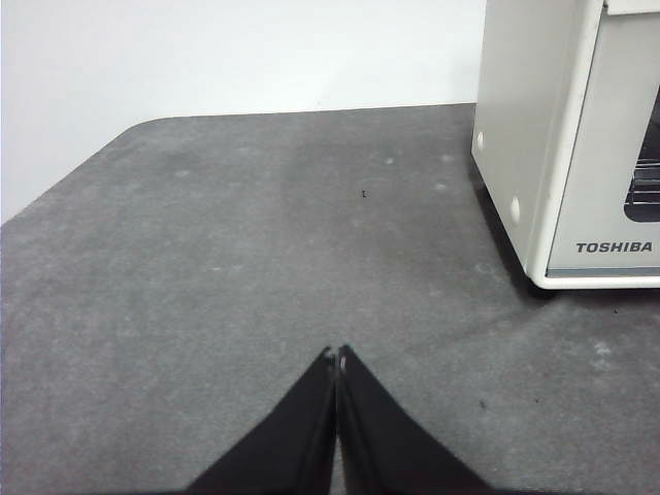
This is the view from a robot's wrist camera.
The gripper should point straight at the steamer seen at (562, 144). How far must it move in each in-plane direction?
right 11.6cm, up 3.6cm
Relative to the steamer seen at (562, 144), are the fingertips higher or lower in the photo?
lower
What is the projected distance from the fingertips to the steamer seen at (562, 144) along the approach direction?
14.3cm
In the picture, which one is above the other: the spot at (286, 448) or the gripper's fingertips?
the gripper's fingertips
